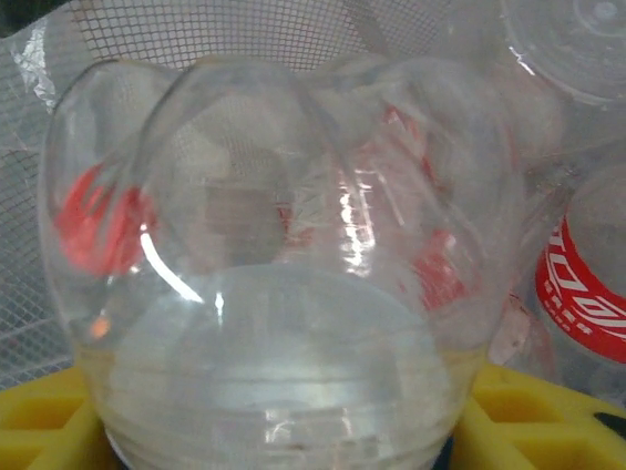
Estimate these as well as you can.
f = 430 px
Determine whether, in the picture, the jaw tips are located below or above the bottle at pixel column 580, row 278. below
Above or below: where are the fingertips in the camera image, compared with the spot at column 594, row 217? below
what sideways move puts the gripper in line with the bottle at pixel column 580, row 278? right: 4.3 inches
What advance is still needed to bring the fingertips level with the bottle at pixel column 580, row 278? 2.2 inches
